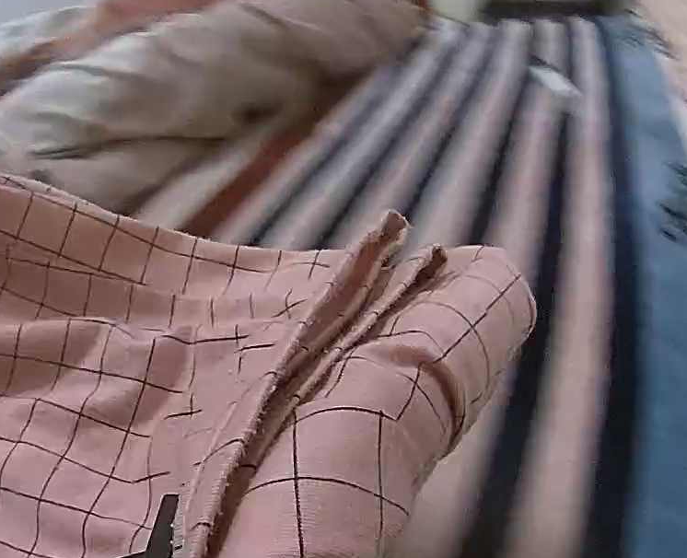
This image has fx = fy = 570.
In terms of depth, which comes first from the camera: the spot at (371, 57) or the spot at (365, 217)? the spot at (365, 217)
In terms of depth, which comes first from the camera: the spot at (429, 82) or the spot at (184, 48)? the spot at (184, 48)
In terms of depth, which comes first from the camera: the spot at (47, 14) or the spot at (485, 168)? the spot at (485, 168)
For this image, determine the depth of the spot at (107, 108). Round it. 66 cm
